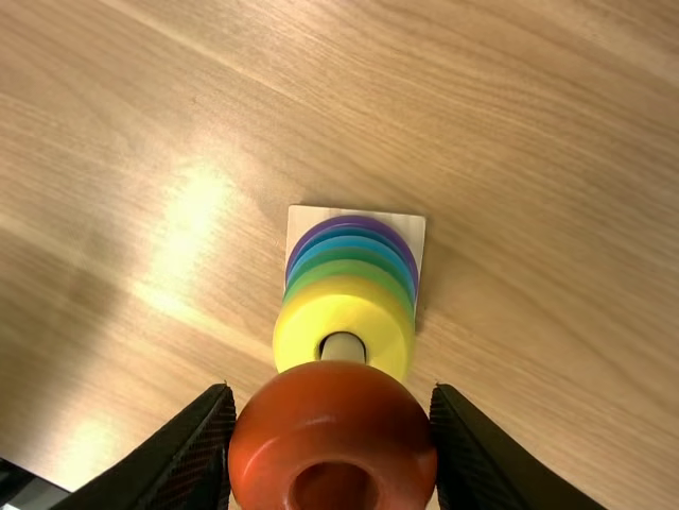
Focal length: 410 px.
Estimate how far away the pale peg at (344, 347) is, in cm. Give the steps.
Real span: about 1.5 cm
Edge pixels: (322, 345), (365, 349)
Apparent span = sqrt((365 - 322)^2 + (349 - 345)^2) = 43 px
Distance = focal length * real span / apparent span = 410 * 1.5 / 43 = 14.3 cm
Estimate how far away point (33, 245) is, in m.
0.286
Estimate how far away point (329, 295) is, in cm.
14.7
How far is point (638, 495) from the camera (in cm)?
29.1
